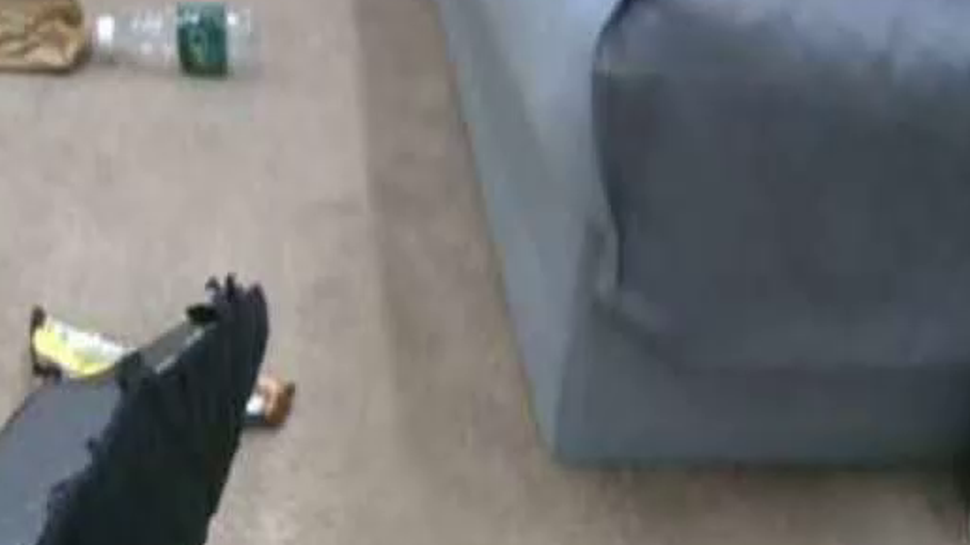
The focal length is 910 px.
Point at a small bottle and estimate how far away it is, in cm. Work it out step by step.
Pixel: (192, 38)
Edge pixels: (93, 40), (252, 40)
Apparent size = 252 - 93 = 159 px
Physical size: about 18.1 cm
Distance = focal length * physical size / apparent size = 910 * 18.1 / 159 = 103.6 cm
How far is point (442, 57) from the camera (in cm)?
128.8
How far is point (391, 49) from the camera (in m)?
1.276
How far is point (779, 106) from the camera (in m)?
0.573
